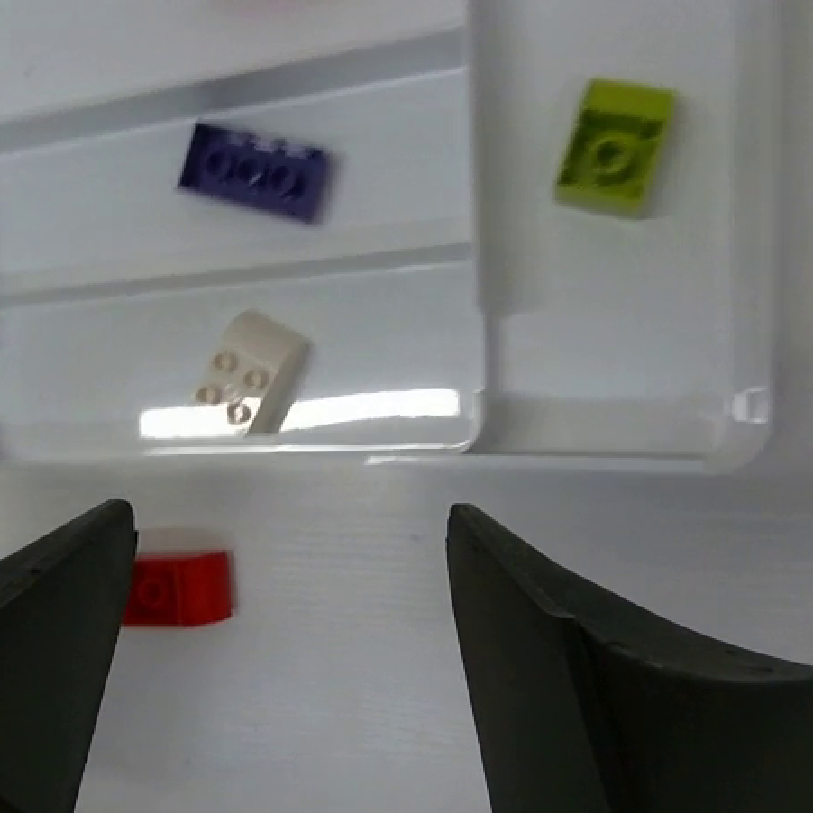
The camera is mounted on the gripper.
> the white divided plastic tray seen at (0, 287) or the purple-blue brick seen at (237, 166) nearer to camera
That would be the purple-blue brick.
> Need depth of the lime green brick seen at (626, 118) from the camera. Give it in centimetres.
Somewhere near 25.3 cm.
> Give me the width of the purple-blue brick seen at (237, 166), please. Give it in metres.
Just about 0.030 m.
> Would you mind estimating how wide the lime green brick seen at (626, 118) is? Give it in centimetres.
3.2 cm
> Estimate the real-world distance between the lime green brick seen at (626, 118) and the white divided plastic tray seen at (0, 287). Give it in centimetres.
Estimated: 30.0 cm.
